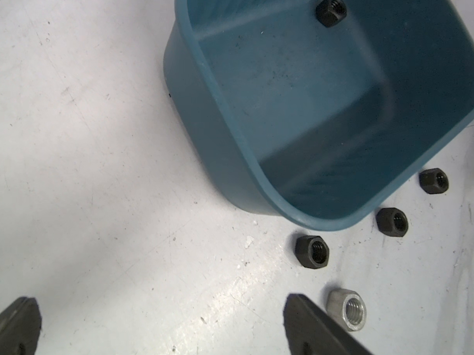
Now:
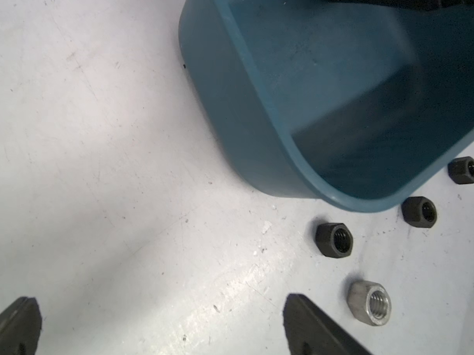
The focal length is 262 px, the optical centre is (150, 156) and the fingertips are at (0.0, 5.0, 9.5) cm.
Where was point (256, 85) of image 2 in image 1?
[226, 123]
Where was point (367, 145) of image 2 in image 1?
[341, 162]
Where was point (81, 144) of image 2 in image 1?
[75, 172]
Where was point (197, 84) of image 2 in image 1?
[181, 113]
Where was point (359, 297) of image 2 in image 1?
[336, 304]
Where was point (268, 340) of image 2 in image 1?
[252, 347]
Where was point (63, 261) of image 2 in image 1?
[60, 280]
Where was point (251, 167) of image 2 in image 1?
[231, 189]
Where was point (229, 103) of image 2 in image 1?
[208, 134]
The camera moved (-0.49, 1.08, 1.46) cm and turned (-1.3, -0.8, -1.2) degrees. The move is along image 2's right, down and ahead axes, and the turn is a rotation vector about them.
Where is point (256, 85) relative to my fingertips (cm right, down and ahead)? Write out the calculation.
In image 1: (226, 123)
Lens distortion: small
With the camera's turn undone = (226, 123) rotated by (1.3, 0.8, 1.2) degrees = (231, 118)
Parallax in y = 118 - 85 = 33 px
Pixels from centre = 118 - 156 = -38 px
Depth = (focal length * move down - pixels from centre * move ahead) / parallax = (262 * 1.08 - (-38) * 1.46) / 33 = (282.96 - (-55.48)) / 33 = 338.44 / 33 = 10.3 cm
Right of the camera ~ 4.1 cm
Down from the camera ~ -2.6 cm
Offset = (right, down, depth) - fingertips = (4.1, -2.6, 10.3) - (0.0, 5.0, 9.5) = (4.1, -7.6, 0.8) cm
If I closed now, would that point be between the fingertips? no
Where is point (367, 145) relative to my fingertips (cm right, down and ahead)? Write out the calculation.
In image 1: (341, 162)
Lens distortion: small
With the camera's turn undone = (341, 162) rotated by (1.3, 0.8, 1.2) degrees = (346, 160)
Parallax in x = 346 - 367 = -21 px
Pixels from centre = 346 - 150 = 196 px
Depth = (focal length * move right - pixels from centre * move ahead) / parallax = (262 * (-0.49) - 196 * 1.46) / (-21) = (-128.38 - 286.16) / (-21) = -414.54 / (-21) = 19.7 cm
Right of the camera = (x - centre x) * depth / focal length = (367 - 150) * 19.7 / 262 = 16.3 cm
Down from the camera = (y - centre y) * depth / focal length = (145 - 156) * 19.7 / 262 = -0.8 cm
Offset = (right, down, depth) - fingertips = (16.3, -0.8, 19.7) - (0.0, 5.0, 9.5) = (16.3, -5.8, 10.2) cm
If I closed now, would that point be between the fingertips? no
